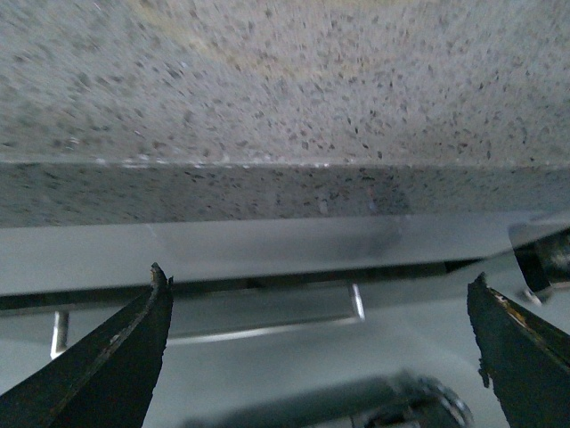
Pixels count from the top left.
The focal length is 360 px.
Question: How far away from the viewer does point x=84, y=45 sit (inches)?
Answer: 4.2 inches from the camera.

Question: Depth of point x=101, y=160 from the viewer (inches)?
Answer: About 3.7 inches from the camera.

Question: What distance is point x=120, y=397 from the camera at (inches)?
Answer: Close to 2.9 inches.

Question: Is point x=32, y=153 further back in the scene than point x=326, y=18?
Answer: Nope

Question: is the camera less than 6 inches away from point x=351, y=199
Answer: Yep

